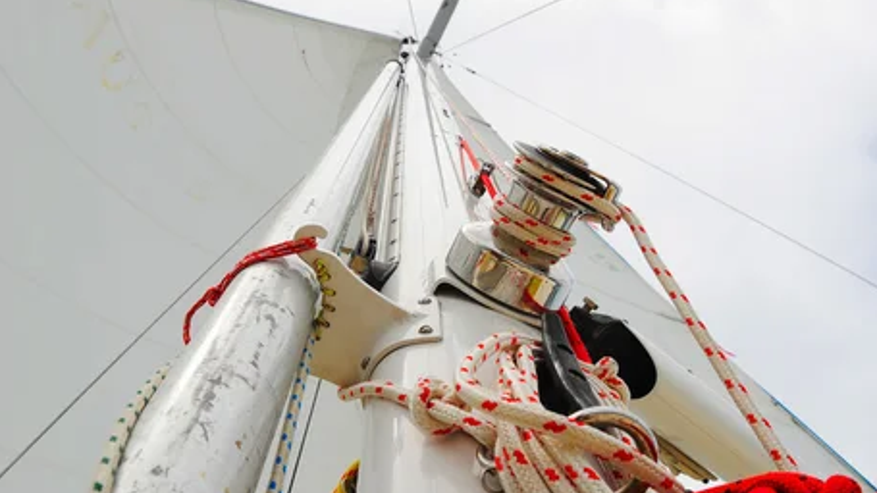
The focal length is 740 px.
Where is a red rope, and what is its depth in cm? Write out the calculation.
Location: (238, 270)
Opposite edges: (184, 318), (315, 239)
Apparent size = √((315 - 184)² + (318 - 239)²) = 153 px
True size ≈ 13.1 cm
Depth = focal length · true size / apparent size = 740 · 13.1 / 153 = 63.4 cm
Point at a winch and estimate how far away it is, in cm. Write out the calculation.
Location: (531, 228)
Opposite edges: (484, 297), (579, 158)
Apparent size = √((579 - 484)² + (297 - 158)²) = 168 px
True size ≈ 16.6 cm
Depth = focal length · true size / apparent size = 740 · 16.6 / 168 = 73.1 cm
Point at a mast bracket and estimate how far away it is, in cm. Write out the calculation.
Location: (361, 320)
Opposite edges: (295, 233), (392, 351)
Apparent size = √((392 - 295)² + (351 - 233)²) = 153 px
True size ≈ 13.9 cm
Depth = focal length · true size / apparent size = 740 · 13.9 / 153 = 67.2 cm
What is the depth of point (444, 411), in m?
0.507
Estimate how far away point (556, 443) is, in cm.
45.5
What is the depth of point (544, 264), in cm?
75.6
